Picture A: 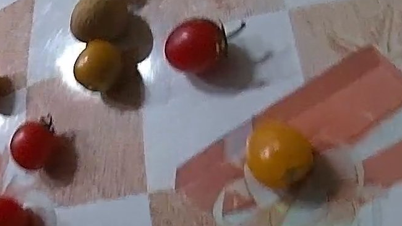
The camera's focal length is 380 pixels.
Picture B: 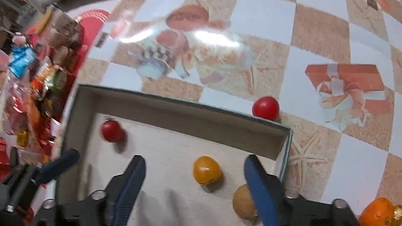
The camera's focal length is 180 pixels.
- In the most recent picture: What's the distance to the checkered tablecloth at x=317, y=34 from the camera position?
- 13.9 cm
